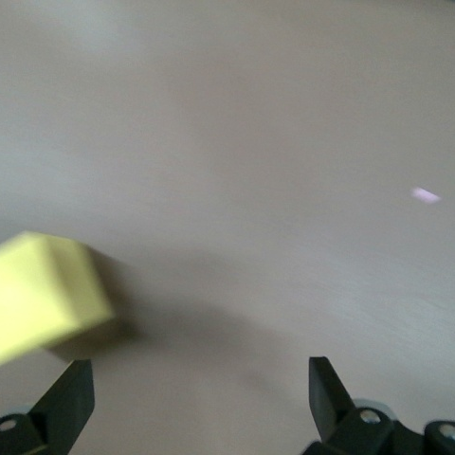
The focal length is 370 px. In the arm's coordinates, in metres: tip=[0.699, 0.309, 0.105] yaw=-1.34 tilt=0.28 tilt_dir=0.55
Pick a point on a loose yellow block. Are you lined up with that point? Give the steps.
Loose yellow block: at (27, 295)
Where the gripper would land: (223, 331)
Error right in the image ≈ -0.113 m
Error up in the image ≈ 0.029 m
Image right, in the arm's axes = (cos(yaw), sin(yaw)) = (cos(-1.34), sin(-1.34)) = (0.229, -0.973)
Image up, in the arm's axes = (-sin(yaw), cos(yaw)) = (0.973, 0.229)
Move = error right * image right + error up * image up = -0.113 * (0.229, -0.973) + 0.029 * (0.973, 0.229) = (0.002, 0.117) m
Goal = tip + move = (0.699, 0.309) + (0.002, 0.117) = (0.701, 0.426) m
Distance to move = sqrt(0.002^2 + 0.117^2) = 0.117 m
Lined up (within 0.02 m)? 0.117 >= 0.02, so no
